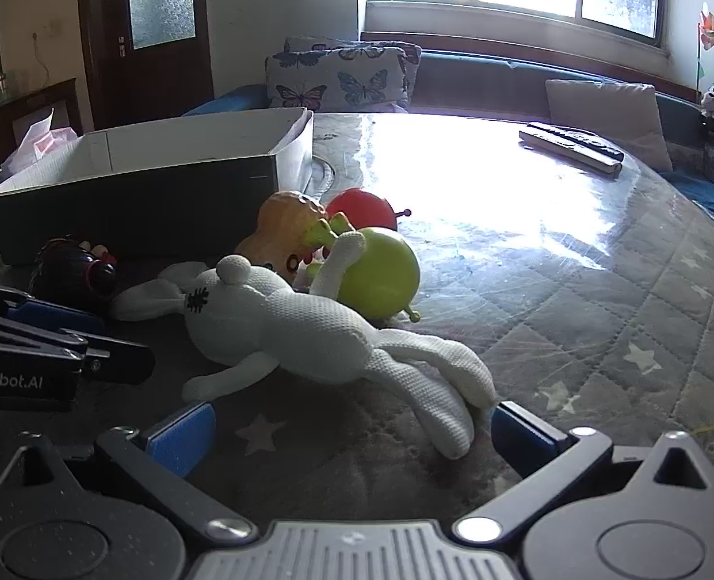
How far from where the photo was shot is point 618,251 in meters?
0.310

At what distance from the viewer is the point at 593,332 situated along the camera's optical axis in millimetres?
227

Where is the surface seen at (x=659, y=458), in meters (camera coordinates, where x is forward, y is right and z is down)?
(0.066, 0.061, 0.033)

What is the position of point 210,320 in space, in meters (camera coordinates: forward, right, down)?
(0.179, -0.064, 0.013)

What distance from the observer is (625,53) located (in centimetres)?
202.8

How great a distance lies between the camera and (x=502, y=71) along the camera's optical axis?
171.2 centimetres

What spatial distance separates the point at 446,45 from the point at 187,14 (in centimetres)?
150.1

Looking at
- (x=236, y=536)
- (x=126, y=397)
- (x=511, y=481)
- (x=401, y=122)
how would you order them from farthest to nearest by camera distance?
(x=401, y=122) > (x=126, y=397) > (x=511, y=481) > (x=236, y=536)

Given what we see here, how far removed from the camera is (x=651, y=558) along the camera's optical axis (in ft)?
0.135

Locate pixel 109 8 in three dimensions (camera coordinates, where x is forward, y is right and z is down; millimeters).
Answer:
(1881, -1504, -1739)

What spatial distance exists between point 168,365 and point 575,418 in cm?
20.4

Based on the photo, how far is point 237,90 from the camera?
68.77 inches

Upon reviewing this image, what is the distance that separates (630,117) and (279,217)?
196.8 cm

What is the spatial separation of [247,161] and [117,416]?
17.5cm

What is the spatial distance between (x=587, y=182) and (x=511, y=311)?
302 millimetres

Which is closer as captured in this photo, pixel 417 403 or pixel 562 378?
pixel 417 403

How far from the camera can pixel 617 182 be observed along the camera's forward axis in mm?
461

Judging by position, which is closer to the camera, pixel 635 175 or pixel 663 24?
pixel 635 175

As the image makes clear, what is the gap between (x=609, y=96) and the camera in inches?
60.92

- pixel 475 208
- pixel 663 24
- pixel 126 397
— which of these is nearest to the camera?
pixel 126 397

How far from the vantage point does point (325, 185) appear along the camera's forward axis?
0.410 m

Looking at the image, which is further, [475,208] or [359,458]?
[475,208]

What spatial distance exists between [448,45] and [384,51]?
0.681 meters
